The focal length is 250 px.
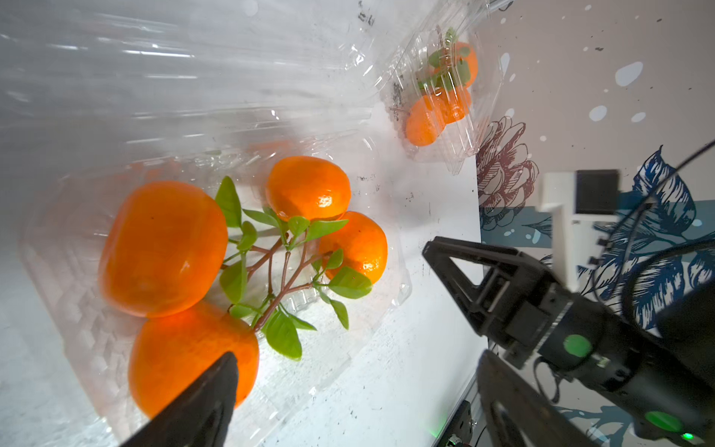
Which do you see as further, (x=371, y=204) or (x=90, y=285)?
(x=371, y=204)

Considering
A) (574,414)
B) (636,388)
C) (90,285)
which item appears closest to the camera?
(90,285)

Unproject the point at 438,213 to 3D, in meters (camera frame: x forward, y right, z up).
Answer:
(0.418, 0.134, 0.016)

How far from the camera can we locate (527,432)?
7.1cm

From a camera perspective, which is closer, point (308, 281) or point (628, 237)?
point (308, 281)

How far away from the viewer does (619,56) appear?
16.41 inches

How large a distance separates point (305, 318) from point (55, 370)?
0.15m

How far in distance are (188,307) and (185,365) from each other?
23 mm

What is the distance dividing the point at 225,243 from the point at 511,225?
609 mm

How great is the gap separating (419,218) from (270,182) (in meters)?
0.25

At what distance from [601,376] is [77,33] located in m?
0.37

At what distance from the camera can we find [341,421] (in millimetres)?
261

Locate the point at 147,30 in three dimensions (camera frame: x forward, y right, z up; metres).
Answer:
(0.148, -0.125, 0.107)

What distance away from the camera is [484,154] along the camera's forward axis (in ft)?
1.94

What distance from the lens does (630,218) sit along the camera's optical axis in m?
0.43

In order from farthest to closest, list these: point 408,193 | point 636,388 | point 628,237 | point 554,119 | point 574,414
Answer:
point 574,414 > point 554,119 > point 628,237 > point 408,193 > point 636,388

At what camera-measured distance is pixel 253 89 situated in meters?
0.19

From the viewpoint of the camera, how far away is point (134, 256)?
4.00 inches

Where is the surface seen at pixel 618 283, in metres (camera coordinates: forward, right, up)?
(0.461, 0.471, -0.102)

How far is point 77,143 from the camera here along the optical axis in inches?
5.04

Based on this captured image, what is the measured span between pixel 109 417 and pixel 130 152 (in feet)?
0.45

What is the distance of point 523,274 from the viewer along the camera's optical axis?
0.617 ft

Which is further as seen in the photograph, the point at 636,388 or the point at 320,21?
the point at 320,21
